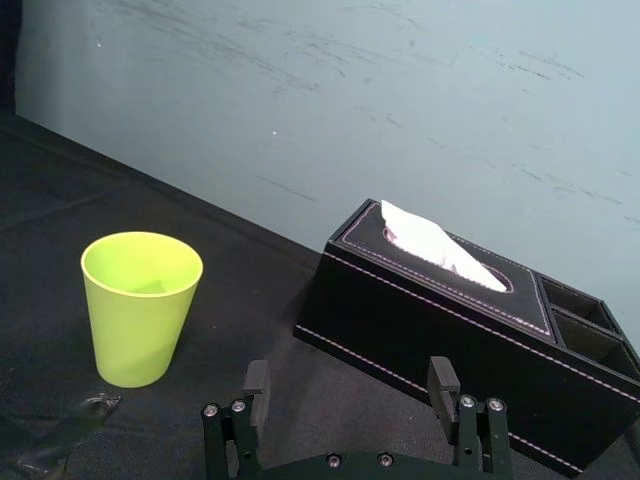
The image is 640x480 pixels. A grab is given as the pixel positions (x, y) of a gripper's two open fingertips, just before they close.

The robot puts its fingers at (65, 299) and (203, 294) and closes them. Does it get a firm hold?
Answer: Yes

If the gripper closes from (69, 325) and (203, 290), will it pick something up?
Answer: Yes

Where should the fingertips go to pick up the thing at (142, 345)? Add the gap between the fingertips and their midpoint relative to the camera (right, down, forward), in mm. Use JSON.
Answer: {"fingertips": [[57, 296], [212, 303]], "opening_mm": 86, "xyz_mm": [-110, 32, 236]}

